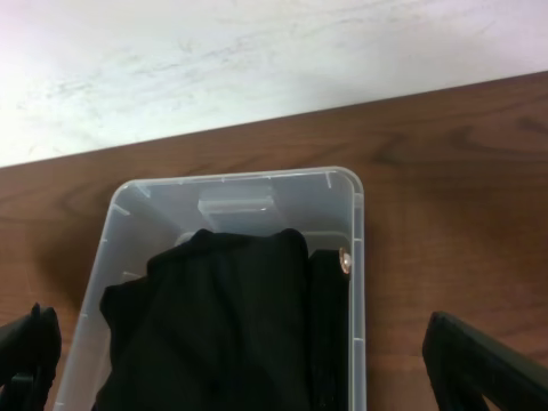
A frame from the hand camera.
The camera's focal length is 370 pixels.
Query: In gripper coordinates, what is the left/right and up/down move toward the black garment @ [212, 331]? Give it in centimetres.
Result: Left 2.6 centimetres; down 17.0 centimetres.
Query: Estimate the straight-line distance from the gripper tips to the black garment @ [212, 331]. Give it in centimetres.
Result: 25.0 centimetres.
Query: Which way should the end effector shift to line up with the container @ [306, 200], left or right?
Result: Right.
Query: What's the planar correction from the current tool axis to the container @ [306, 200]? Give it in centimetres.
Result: Right 6.8 centimetres; down 9.0 centimetres.
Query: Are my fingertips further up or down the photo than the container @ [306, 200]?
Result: Down.
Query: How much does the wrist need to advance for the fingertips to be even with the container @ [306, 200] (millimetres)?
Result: 291 millimetres.
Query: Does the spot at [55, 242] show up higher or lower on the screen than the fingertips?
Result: Higher.
